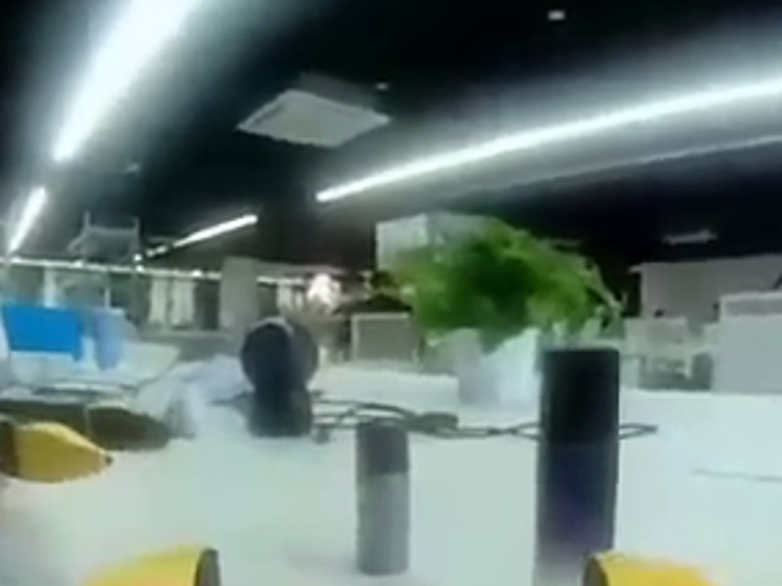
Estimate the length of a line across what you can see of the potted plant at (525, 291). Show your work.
Physical span: about 26.3 cm
Edges: (448, 339), (580, 258)
Span in the image = sqrt((580 - 448)^2 + (339 - 258)^2) = 155 px
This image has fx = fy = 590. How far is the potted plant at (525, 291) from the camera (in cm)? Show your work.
Depth = focal length * physical span / span in the image = 590 * 26.3 / 155 = 100.1 cm
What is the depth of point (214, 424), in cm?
71.4
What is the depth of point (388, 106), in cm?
417.5
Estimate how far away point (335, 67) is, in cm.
371.5
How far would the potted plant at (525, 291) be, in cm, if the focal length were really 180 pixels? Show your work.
Depth = focal length * physical span / span in the image = 180 * 26.3 / 155 = 30.5 cm
